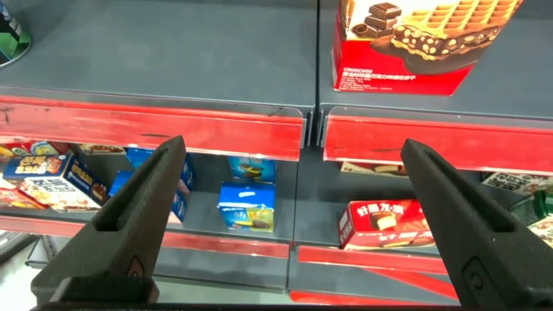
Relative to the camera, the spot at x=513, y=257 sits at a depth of 7.0 cm.
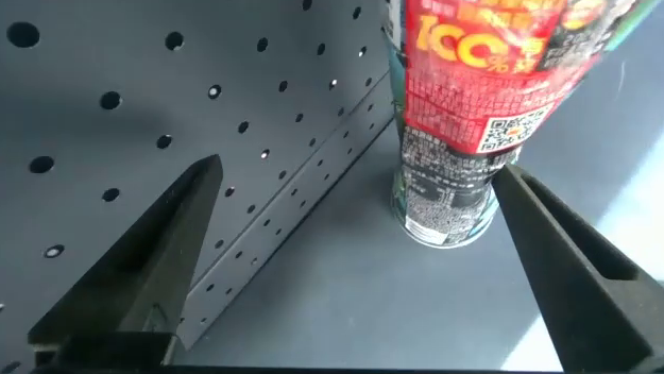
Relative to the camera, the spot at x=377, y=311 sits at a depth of 22.2 cm.
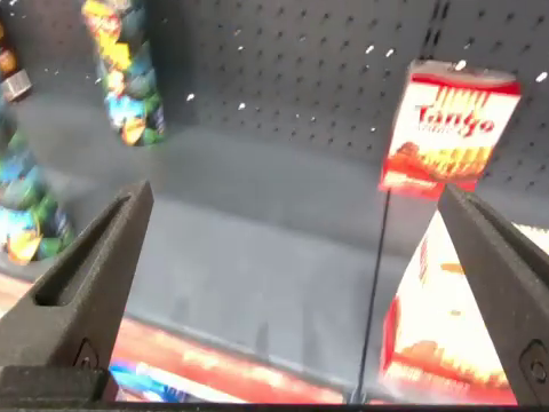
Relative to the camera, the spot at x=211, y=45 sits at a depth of 46.4 cm.
